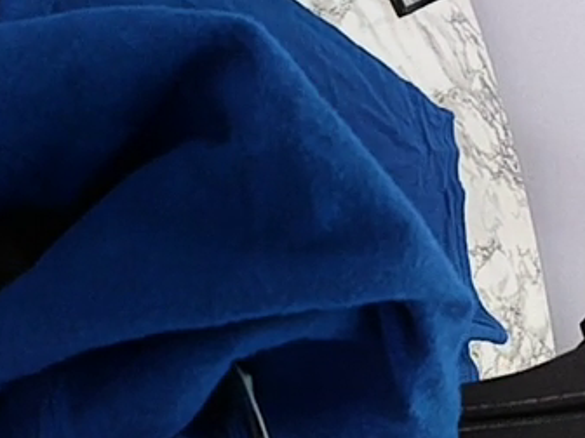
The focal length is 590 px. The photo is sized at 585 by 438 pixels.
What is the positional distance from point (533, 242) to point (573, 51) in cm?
26.6

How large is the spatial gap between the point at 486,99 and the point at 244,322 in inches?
26.09

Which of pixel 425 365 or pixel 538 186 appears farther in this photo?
pixel 538 186

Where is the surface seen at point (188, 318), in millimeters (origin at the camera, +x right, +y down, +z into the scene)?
(-15, 14, 82)

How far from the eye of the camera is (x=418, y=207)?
440mm

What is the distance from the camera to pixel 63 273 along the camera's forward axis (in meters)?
0.091

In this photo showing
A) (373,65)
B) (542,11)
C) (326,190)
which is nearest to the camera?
(326,190)

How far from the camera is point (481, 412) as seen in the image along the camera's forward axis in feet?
0.359

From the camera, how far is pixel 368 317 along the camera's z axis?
0.090 metres

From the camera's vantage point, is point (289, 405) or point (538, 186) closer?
point (289, 405)

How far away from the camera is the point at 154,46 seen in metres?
0.083

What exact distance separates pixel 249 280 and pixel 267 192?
0.012 meters

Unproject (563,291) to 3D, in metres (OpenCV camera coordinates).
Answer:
(0.370, 0.094, 0.741)

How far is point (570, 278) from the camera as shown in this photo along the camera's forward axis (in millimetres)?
736

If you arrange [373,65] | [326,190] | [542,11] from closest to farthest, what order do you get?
1. [326,190]
2. [373,65]
3. [542,11]

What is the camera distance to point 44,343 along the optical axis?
0.091 meters

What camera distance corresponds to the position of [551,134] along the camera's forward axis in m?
0.744

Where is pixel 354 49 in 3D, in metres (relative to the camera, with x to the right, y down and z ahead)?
(0.047, -0.125, 0.420)

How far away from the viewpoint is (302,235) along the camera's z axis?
0.079 metres

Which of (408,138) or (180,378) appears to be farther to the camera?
(408,138)

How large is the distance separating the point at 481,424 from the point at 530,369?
0.016 meters

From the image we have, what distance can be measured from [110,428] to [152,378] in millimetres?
13
